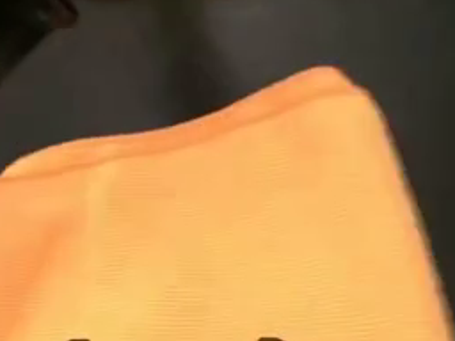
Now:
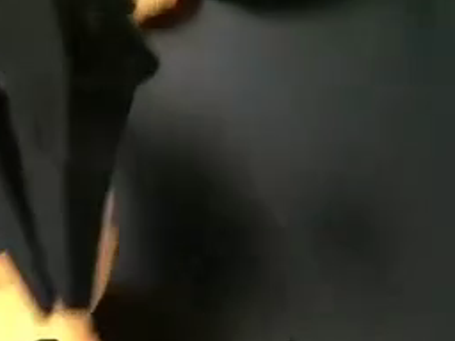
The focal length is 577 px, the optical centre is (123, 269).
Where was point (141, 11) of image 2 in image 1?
out of view
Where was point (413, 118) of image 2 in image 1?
out of view
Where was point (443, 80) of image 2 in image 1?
out of view
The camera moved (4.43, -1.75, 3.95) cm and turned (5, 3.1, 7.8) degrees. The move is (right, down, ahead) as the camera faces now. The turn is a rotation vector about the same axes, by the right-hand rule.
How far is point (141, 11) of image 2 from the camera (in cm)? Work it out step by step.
Match in image 1: out of view, so can't triangulate
Depth by eye ≈ 27.4 cm
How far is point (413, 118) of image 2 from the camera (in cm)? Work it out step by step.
Match in image 1: out of view, so can't triangulate
Depth by eye ≈ 19.3 cm
